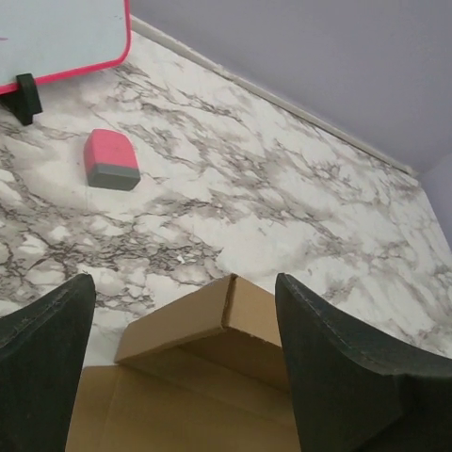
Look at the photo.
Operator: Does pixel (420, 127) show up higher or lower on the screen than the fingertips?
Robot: Higher.
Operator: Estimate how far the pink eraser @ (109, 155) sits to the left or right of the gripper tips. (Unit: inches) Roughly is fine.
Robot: Left: 3 inches.
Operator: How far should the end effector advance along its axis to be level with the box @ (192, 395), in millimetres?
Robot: About 25 millimetres.
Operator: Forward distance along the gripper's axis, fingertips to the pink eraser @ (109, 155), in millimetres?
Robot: About 197 millimetres.
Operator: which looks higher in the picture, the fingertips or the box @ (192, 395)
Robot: The fingertips.
